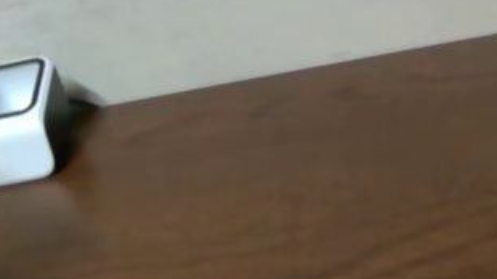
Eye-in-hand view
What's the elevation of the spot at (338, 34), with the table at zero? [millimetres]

32

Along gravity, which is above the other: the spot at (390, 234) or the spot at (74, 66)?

spot at (74, 66)

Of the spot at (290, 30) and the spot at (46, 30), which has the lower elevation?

spot at (290, 30)

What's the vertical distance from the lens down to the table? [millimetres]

239

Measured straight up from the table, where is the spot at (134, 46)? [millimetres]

63

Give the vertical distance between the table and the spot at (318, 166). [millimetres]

0

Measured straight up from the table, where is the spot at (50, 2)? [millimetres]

130

